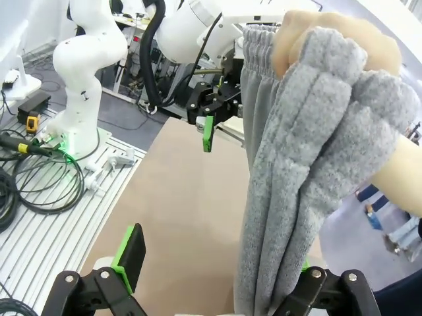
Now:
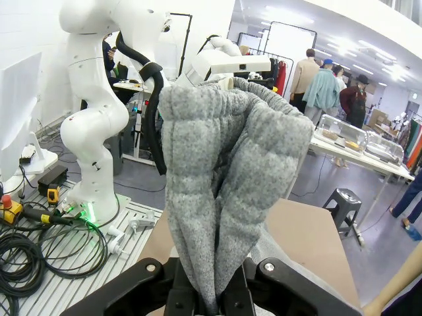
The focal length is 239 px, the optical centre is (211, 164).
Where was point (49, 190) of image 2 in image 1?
[29, 118]
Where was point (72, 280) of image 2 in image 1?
[46, 216]
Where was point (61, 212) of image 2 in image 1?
[40, 142]
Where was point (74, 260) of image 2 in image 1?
[49, 194]
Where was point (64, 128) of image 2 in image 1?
[59, 53]
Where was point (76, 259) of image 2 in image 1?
[51, 193]
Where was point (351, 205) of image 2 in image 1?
hidden
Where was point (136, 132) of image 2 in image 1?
[120, 67]
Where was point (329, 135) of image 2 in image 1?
hidden
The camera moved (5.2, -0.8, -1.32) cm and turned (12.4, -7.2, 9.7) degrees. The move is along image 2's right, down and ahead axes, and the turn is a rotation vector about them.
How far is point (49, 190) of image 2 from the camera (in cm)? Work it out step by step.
In image 1: (29, 118)
Lens distortion: too large to triangulate
Depth by eye ≈ 73.1 cm
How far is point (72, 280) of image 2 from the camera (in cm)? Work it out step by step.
In image 1: (46, 216)
Lens distortion: too large to triangulate
Depth by eye ≈ 53.4 cm
